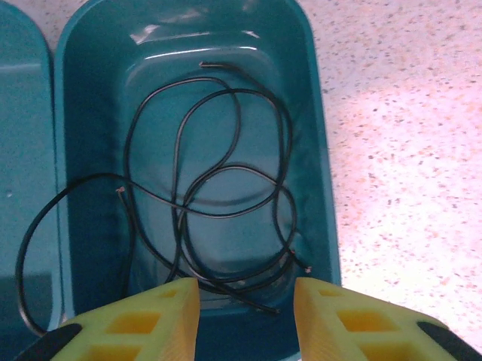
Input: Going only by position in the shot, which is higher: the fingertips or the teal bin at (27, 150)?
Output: the teal bin at (27, 150)
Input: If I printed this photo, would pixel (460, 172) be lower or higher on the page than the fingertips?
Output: higher
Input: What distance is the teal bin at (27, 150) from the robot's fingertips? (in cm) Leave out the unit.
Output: 25
